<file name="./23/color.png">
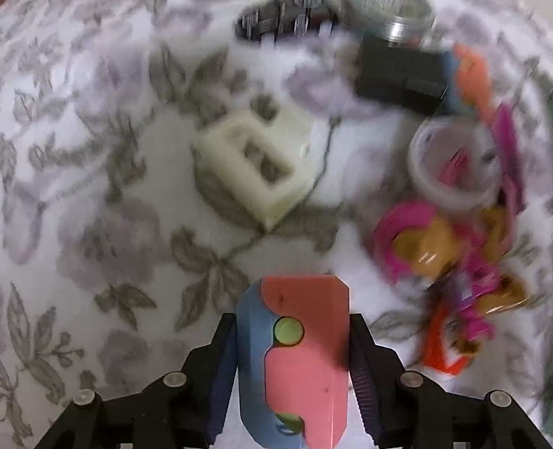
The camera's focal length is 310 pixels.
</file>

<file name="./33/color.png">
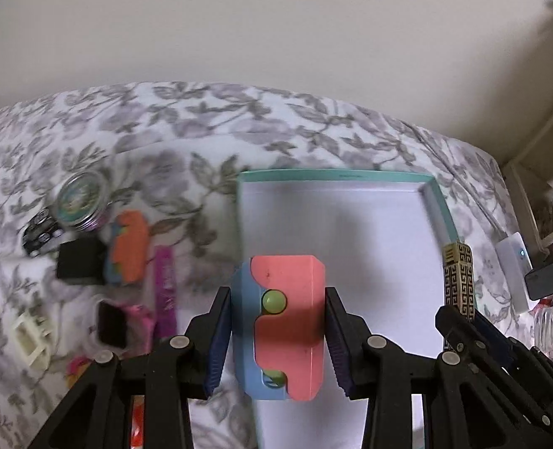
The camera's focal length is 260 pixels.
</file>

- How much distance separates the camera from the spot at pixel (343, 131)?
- 12.6 inches
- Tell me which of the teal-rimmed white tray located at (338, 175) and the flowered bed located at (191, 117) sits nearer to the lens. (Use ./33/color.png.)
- the teal-rimmed white tray
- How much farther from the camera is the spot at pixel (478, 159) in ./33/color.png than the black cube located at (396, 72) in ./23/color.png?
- 8.0 inches
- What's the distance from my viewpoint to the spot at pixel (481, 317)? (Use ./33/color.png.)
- 4.9 inches
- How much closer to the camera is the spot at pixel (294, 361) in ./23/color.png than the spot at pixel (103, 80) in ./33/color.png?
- 9.1 inches
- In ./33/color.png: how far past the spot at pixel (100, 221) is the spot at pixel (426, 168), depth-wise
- 3.8 inches
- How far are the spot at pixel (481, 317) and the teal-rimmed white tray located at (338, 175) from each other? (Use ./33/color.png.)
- 7.4 inches
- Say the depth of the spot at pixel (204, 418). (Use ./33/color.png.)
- 6.3 inches
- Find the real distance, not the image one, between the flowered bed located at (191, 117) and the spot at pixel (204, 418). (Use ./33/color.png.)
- 13.2 inches
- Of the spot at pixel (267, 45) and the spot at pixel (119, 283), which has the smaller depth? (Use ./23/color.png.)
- the spot at pixel (119, 283)
